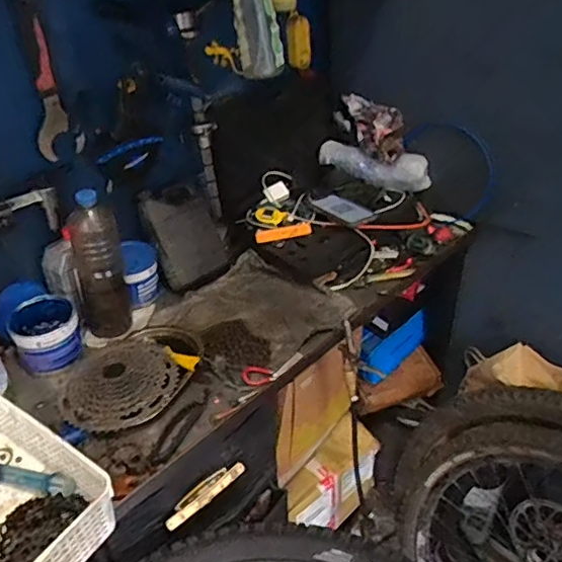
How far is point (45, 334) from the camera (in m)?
0.88
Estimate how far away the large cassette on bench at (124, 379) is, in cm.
86.7
